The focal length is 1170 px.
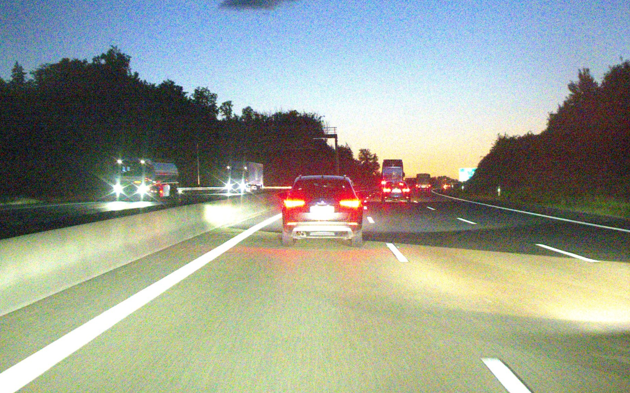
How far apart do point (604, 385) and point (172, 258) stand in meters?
13.5

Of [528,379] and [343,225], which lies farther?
[343,225]

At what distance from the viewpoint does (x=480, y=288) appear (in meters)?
16.5

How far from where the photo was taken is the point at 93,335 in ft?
36.8

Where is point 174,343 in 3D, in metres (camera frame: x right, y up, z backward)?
(-1.30, -1.35, -10.78)

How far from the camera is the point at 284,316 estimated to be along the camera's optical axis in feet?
42.3

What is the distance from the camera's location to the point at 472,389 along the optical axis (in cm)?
864

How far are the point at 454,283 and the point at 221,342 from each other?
7068 millimetres

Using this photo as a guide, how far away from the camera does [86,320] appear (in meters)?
12.3

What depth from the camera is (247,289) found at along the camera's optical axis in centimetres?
1604

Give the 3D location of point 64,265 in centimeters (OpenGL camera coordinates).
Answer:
(-333, -91, -1556)

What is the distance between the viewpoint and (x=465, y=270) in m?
19.7

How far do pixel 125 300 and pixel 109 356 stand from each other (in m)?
4.54

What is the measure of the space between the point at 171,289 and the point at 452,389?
785 centimetres

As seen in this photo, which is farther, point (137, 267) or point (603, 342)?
point (137, 267)

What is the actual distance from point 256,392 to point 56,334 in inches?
143

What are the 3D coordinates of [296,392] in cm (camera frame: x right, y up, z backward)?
(-14, -141, -844)

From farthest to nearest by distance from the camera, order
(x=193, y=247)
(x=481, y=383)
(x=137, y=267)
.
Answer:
(x=193, y=247)
(x=137, y=267)
(x=481, y=383)

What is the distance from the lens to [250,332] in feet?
38.1

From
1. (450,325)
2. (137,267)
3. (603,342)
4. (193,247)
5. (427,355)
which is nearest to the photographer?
(427,355)

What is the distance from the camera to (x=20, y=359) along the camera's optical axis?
31.8ft

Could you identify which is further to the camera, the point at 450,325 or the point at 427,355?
the point at 450,325

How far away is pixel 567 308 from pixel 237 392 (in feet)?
22.2
